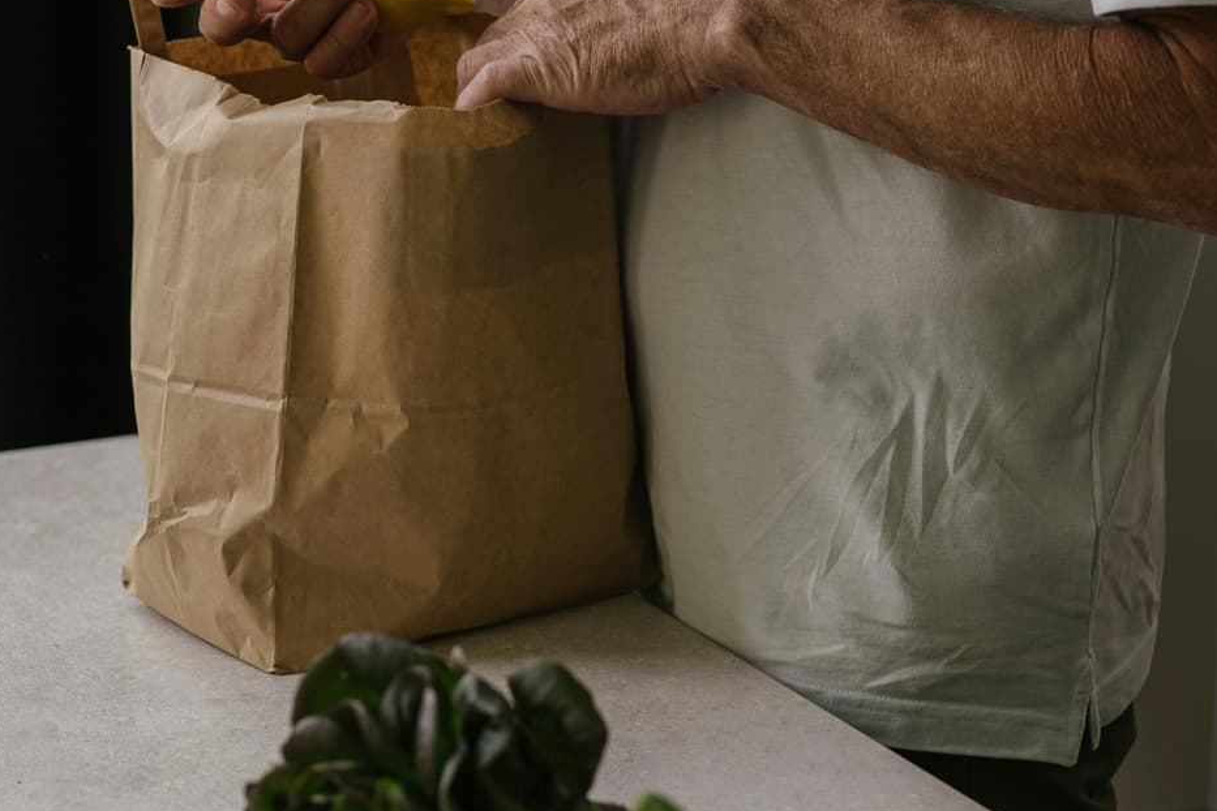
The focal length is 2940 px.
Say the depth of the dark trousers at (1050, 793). 1.29 meters
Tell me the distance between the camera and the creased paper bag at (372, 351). 1.22 meters
